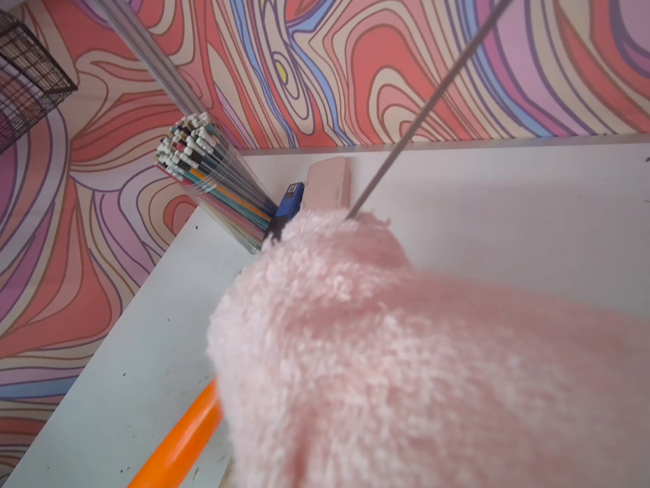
Of the pair the point at (x=304, y=75) and the point at (x=196, y=75), the one farther out is the point at (x=196, y=75).
The estimated depth of the point at (x=164, y=234) from the camera is 0.628 m.
The real-world distance between the point at (x=558, y=207) and the point at (x=196, y=75) is approximately 0.650 m.
The point at (x=428, y=130) sits 0.427 m from the camera.
